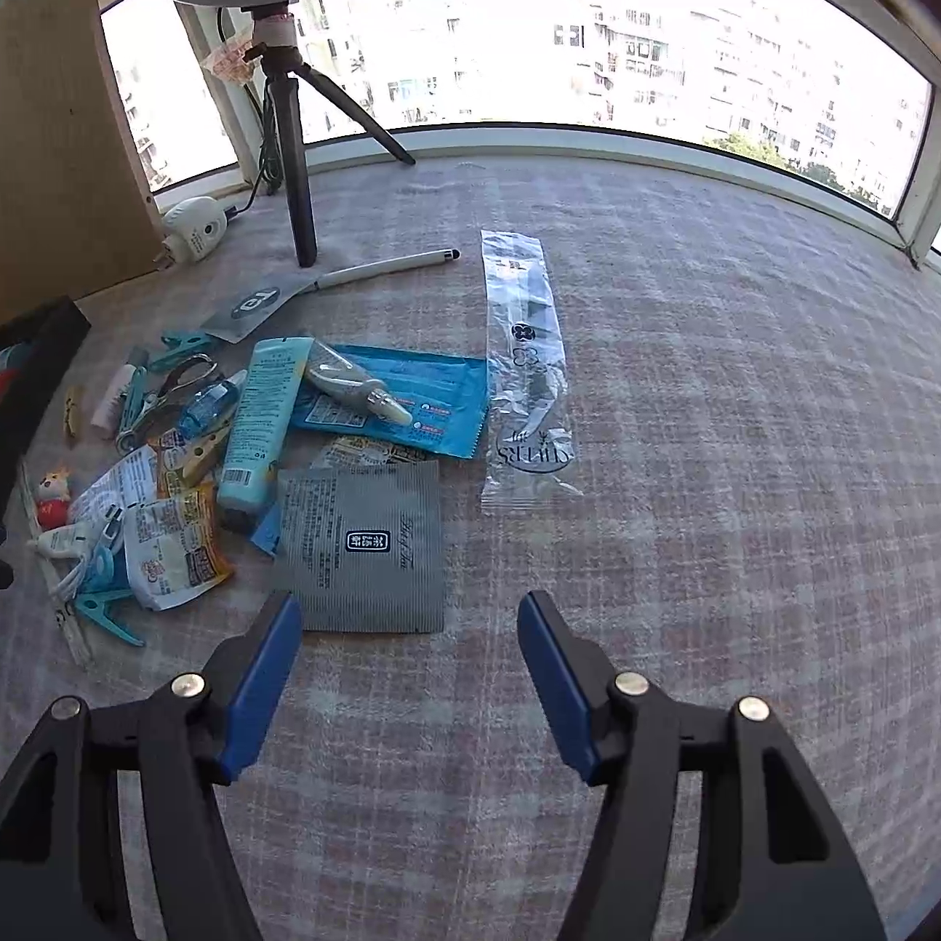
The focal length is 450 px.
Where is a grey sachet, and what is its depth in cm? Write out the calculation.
Position in the image: (364, 549)
Edges: (358, 467), (360, 632)
Span in pixels = √((360 - 358)² + (632 - 467)²) = 165 px
Actual span ≈ 7.4 cm
Distance = focal length · actual span / span in pixels = 450 · 7.4 / 165 = 20.2 cm
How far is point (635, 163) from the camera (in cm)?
33.6
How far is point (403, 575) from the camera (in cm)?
18.4
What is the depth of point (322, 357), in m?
0.239
